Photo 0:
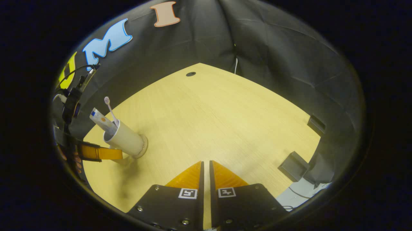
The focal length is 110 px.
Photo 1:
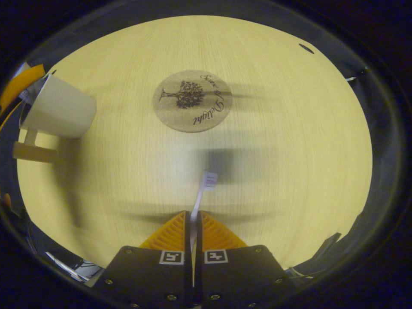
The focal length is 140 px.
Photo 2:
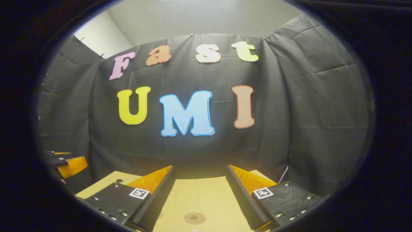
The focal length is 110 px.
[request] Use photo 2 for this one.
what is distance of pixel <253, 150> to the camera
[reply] The camera is 712mm from pixel <253, 150>.
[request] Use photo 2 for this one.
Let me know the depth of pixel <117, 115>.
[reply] Its depth is about 649mm.
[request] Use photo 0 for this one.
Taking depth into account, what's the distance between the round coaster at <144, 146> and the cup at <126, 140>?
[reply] It comes to 81mm.
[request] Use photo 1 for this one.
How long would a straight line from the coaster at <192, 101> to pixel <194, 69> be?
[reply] About 58mm, straight-line.
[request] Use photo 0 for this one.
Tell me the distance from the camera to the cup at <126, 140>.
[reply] Close to 183mm.
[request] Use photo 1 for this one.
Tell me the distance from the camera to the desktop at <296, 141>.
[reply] 147mm from the camera.
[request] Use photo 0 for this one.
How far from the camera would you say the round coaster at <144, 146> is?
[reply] It's roughly 255mm from the lens.
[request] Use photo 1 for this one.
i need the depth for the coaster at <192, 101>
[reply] It's about 146mm away.
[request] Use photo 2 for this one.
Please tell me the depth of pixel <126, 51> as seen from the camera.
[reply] 680mm.
